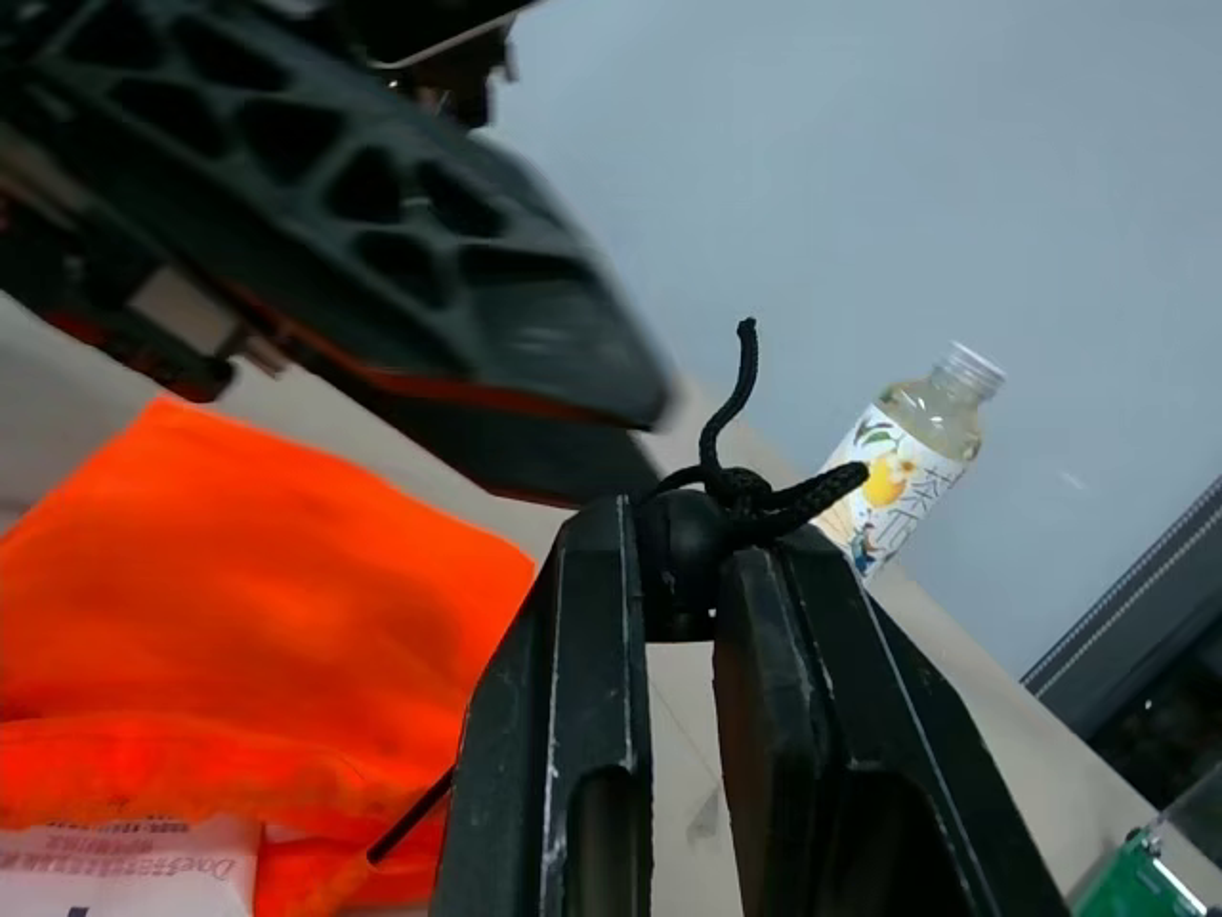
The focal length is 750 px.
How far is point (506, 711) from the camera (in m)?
0.063
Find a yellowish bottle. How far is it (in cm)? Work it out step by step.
Pixel: (919, 438)
Edges: (862, 415), (948, 487)
Size in pixels = sqrt((948 - 862)^2 + (487 - 415)^2) = 112 px
Physical size ≈ 6.4 cm
Depth = focal length * physical size / size in pixels = 750 * 6.4 / 112 = 42.9 cm
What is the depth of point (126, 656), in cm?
17.1
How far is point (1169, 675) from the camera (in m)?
0.622
